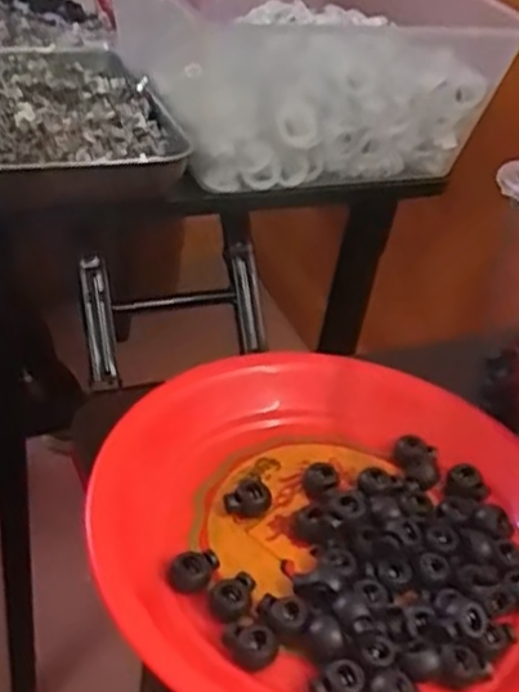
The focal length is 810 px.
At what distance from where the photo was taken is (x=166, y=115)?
69.5 centimetres

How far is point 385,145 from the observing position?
70.0cm

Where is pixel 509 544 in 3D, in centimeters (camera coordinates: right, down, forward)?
(11.8, 9.4, 38.9)

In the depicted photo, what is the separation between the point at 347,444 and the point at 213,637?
0.143 meters

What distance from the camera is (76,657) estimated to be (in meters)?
1.108

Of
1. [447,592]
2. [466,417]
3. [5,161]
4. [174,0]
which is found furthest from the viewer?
[174,0]

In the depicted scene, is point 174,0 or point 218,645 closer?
point 218,645

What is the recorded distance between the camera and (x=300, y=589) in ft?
1.156

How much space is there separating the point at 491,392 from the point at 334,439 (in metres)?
0.095

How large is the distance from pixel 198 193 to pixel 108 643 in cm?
72.0

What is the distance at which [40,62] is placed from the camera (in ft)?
2.516

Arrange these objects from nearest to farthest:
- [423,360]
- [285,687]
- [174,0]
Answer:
1. [285,687]
2. [423,360]
3. [174,0]

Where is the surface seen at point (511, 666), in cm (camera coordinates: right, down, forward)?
(10.5, 13.3, 34.2)

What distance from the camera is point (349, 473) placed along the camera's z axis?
423mm

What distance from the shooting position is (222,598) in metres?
0.341

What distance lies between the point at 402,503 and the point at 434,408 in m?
0.066

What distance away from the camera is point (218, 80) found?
74.6cm

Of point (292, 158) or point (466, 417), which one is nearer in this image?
point (466, 417)

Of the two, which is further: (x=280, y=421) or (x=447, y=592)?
(x=280, y=421)

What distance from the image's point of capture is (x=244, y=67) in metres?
0.735

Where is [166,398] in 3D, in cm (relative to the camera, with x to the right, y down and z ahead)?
(-4.9, 2.7, 42.3)

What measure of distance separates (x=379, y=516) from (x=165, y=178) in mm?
337

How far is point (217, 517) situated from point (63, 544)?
3.060 feet
